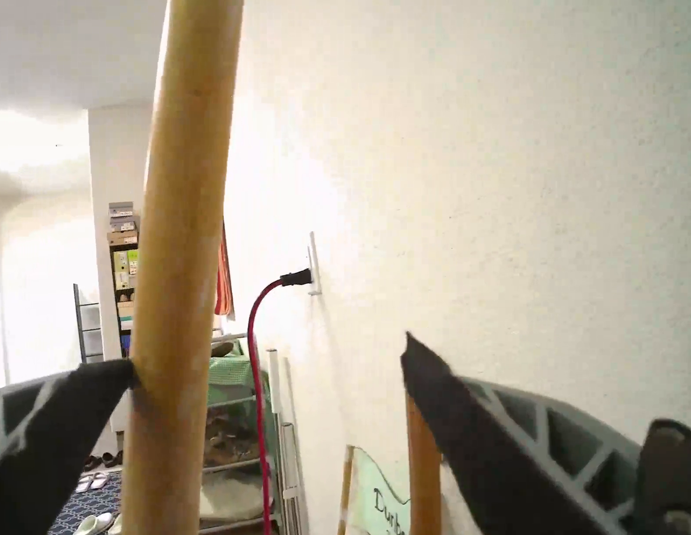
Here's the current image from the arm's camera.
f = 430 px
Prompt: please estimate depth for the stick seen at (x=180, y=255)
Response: roughly 10.9 centimeters

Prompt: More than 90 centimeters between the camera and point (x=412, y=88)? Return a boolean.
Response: false

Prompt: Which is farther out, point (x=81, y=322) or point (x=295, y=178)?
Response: point (x=81, y=322)

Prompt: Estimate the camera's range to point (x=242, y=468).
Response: roughly 121.6 centimeters

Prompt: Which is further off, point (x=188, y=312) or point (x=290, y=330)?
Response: point (x=290, y=330)

